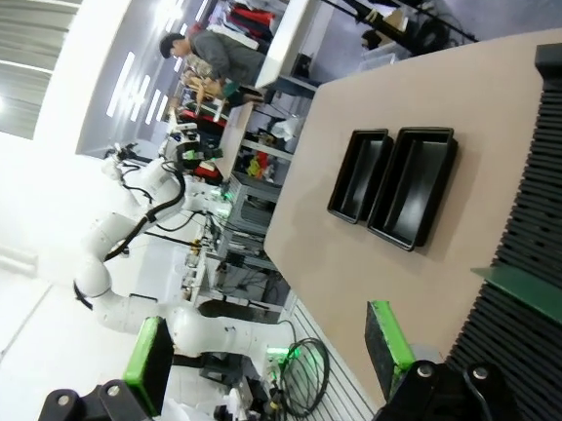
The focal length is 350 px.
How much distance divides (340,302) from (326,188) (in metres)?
0.312

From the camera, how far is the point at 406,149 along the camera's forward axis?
580 millimetres

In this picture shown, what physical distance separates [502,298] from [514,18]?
1.610 m

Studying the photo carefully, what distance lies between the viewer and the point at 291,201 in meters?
1.075

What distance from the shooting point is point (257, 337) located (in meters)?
1.044

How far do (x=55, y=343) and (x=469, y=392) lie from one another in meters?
3.695

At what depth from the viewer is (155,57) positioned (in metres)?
5.278

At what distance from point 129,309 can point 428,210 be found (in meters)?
0.845

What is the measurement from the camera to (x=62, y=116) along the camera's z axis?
3.326 m

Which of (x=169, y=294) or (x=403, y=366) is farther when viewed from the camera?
(x=169, y=294)

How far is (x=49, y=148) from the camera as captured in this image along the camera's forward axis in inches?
131.25

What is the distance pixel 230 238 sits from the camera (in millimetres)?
2751

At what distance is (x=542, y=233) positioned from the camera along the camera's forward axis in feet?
0.957

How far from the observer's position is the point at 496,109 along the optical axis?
1.357 ft

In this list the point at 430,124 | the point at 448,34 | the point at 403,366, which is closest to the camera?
the point at 403,366

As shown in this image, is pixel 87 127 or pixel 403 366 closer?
pixel 403 366

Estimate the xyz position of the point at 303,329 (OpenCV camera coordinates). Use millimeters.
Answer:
(72, 374, 1063)

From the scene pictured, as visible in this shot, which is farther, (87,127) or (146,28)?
(146,28)

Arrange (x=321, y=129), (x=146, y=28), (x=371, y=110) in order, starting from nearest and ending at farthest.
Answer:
(x=371, y=110) < (x=321, y=129) < (x=146, y=28)

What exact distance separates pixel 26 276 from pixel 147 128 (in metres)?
3.474

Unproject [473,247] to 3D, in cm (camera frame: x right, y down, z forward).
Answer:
(24.4, 4.5, 40.1)

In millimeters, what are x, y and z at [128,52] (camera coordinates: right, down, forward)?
(-2002, -2098, 4040)

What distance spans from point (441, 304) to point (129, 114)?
18.274ft
